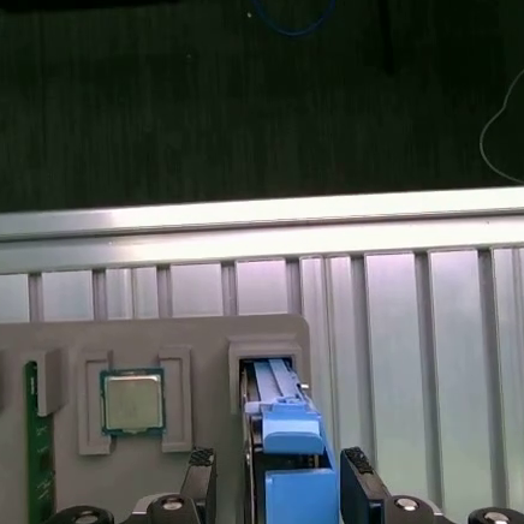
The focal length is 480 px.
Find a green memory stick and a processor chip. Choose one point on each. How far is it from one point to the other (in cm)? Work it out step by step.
Green memory stick: at (40, 440), depth ≈ 26.5 cm
Processor chip: at (131, 404), depth ≈ 26.9 cm
Difference in the image plane ≈ 5.4 cm
Depth difference = 26.9 − 26.5 = 0.4 cm
Distance = √(difference in the image plane² + depth difference²) = √(5.4² + 0.4²) = 5.4 cm
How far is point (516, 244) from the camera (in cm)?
29.4
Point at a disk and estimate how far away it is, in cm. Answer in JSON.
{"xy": [291, 432], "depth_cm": 13.6}
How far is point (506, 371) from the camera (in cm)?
29.1
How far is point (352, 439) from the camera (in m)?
0.290
